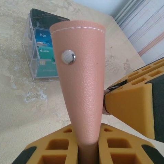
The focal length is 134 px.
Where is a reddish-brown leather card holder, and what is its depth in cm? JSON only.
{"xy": [81, 85], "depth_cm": 6.0}
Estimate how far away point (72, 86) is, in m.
0.061
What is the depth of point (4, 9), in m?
0.312
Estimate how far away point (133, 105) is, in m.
0.083
